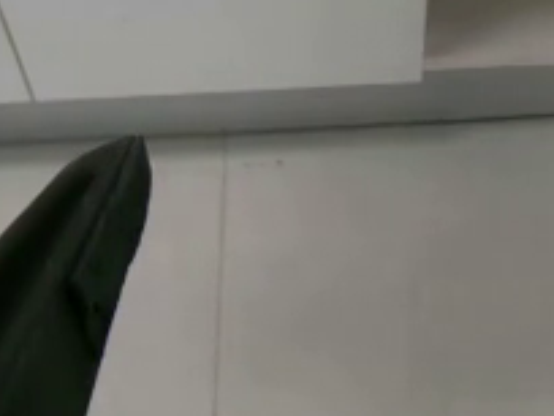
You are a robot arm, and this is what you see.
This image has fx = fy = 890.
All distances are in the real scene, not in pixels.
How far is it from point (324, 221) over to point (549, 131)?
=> 29 centimeters.
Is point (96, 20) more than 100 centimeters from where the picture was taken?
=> No.
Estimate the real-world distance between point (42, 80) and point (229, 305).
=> 28 centimeters.
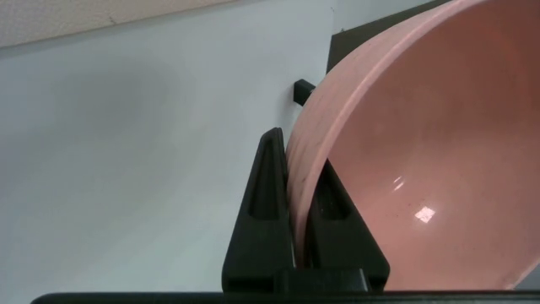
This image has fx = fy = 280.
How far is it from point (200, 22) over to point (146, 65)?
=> 4 centimeters.
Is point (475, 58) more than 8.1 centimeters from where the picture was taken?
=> Yes.
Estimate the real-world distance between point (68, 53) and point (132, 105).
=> 4 centimeters.
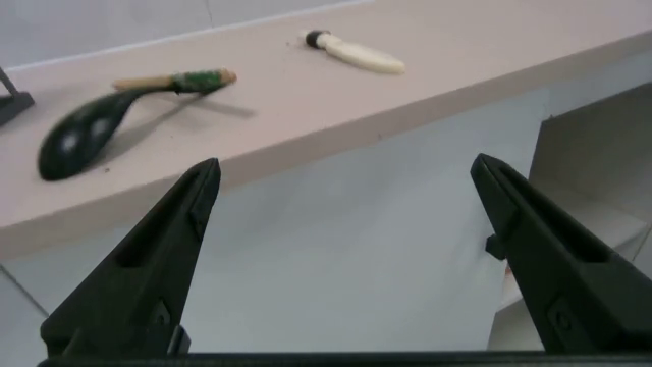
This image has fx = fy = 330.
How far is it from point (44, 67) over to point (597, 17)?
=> 77 centimeters.
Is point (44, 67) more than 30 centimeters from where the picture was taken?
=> Yes.
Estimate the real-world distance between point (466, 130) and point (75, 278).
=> 27 centimeters.
